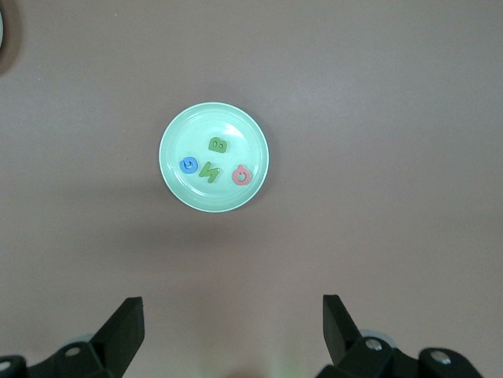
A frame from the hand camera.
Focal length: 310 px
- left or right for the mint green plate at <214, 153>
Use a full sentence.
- Aligning the TCP with the mint green plate at <214, 153> requires a shift to the left.
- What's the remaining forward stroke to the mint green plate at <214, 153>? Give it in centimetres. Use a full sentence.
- In the gripper's forward direction, the gap from the tips to the mint green plate at <214, 153> measures 41.9 centimetres.
